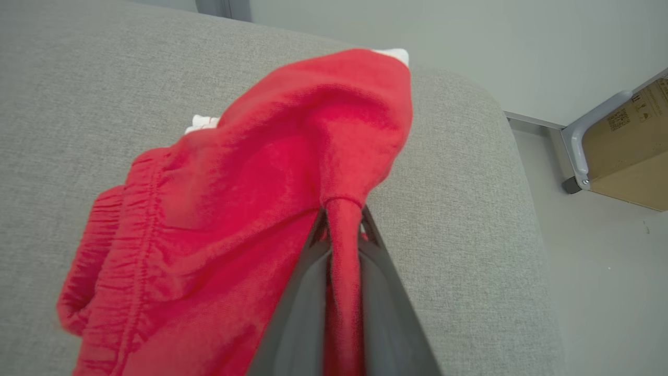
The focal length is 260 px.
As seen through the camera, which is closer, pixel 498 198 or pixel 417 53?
pixel 498 198

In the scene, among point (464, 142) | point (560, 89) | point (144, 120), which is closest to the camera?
point (144, 120)

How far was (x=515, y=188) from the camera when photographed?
0.234 m

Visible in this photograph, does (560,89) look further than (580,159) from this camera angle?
No

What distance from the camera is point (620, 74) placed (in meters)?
0.524

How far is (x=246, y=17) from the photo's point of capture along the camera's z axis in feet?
1.602

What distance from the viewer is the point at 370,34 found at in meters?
0.505

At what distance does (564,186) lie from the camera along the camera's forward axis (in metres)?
0.718

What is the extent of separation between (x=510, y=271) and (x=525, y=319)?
1.35 inches

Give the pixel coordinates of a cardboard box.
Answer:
(631, 146)

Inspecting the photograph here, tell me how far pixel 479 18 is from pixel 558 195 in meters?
0.545

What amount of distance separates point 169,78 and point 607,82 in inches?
33.01

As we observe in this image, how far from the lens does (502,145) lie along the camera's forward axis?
0.828ft

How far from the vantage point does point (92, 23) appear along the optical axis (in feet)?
0.625

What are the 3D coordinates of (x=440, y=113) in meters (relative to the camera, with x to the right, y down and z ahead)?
(0.100, -0.068, 0.240)

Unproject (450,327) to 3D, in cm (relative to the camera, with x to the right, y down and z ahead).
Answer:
(7.8, 9.4, 16.9)

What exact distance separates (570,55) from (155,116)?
0.718 m

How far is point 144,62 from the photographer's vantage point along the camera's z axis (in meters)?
0.184
